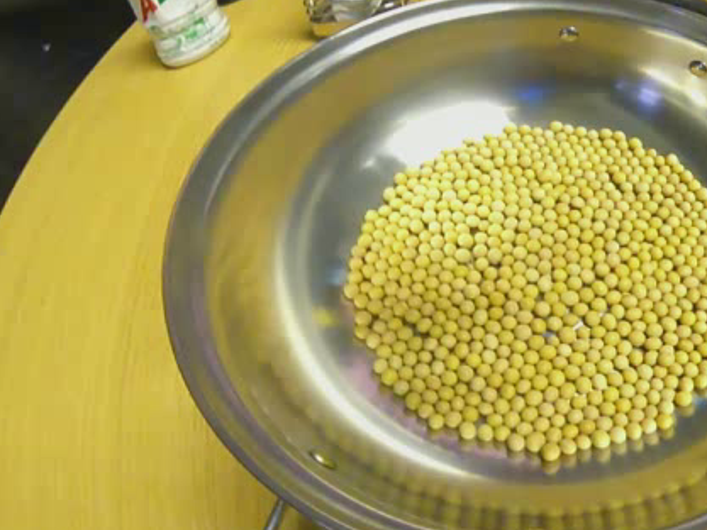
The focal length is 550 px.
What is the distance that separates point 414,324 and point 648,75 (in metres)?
0.173

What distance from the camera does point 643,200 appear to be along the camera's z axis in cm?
21.3

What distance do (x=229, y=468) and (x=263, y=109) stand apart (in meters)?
0.172

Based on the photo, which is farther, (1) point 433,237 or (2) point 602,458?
(1) point 433,237

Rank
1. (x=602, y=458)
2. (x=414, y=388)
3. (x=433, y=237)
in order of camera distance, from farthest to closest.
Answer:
1. (x=433, y=237)
2. (x=414, y=388)
3. (x=602, y=458)

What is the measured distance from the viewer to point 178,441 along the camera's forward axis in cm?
23.4

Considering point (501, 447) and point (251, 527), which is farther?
point (251, 527)

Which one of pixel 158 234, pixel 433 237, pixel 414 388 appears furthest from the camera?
pixel 158 234

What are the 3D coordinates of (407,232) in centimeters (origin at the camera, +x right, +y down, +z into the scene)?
(2.3, -1.6, 23.7)

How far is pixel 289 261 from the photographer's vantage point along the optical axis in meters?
0.232

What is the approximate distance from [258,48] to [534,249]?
322 mm

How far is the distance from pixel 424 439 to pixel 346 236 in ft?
0.352

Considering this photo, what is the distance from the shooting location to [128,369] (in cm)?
26.4

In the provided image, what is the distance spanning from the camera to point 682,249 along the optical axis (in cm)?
19.5

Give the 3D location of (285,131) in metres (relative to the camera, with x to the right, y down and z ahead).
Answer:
(-0.035, -0.068, 0.241)

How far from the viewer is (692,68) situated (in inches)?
8.11

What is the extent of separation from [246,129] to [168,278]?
0.080 meters

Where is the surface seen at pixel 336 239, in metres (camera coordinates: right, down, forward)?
(-0.008, -0.013, 0.242)

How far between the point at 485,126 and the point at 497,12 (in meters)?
0.066

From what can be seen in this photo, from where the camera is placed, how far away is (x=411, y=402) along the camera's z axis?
0.194 m

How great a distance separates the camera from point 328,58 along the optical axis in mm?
238

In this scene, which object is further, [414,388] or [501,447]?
[414,388]

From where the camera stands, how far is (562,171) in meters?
0.233
